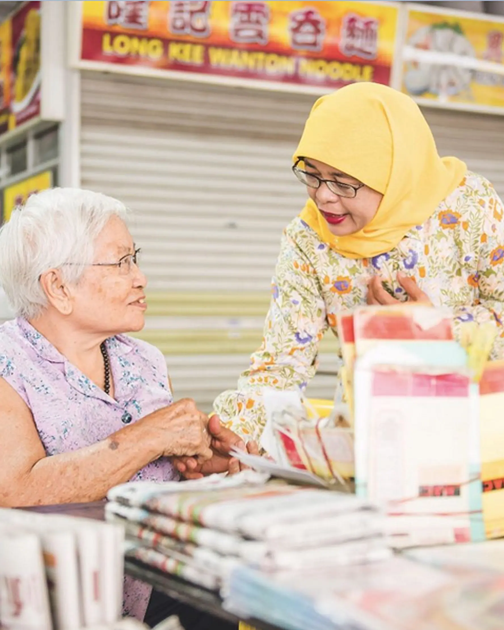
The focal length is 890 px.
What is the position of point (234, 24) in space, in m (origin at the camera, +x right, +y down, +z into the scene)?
(-0.11, -1.94, 5.91)

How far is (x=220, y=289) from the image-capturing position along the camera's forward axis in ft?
21.0

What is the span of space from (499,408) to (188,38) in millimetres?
4749

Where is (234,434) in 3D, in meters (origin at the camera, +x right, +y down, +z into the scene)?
(-0.04, 0.31, 2.31)

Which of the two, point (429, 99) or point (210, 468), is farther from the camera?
point (429, 99)

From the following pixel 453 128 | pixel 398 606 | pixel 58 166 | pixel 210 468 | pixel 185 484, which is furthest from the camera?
pixel 453 128

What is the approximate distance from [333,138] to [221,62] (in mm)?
3706

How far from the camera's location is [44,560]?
124 centimetres

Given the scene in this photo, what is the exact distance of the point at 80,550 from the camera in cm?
123

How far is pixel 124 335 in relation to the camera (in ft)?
8.53

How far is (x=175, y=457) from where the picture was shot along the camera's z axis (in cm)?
229

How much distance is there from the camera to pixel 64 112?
18.7 ft

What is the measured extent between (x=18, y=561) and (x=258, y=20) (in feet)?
17.4

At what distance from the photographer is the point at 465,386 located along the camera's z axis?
1.48 metres

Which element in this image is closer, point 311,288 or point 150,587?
point 150,587

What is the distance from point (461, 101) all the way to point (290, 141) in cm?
137

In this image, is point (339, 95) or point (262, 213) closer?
point (339, 95)

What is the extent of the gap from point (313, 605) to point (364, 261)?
1665 millimetres

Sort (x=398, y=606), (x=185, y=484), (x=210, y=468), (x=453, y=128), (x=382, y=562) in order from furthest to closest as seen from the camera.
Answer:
1. (x=453, y=128)
2. (x=210, y=468)
3. (x=185, y=484)
4. (x=382, y=562)
5. (x=398, y=606)

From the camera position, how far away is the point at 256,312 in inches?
258

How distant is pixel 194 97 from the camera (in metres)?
6.08

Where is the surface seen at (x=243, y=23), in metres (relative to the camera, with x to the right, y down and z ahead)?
(-0.06, -1.95, 5.93)

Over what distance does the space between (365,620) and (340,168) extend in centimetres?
156
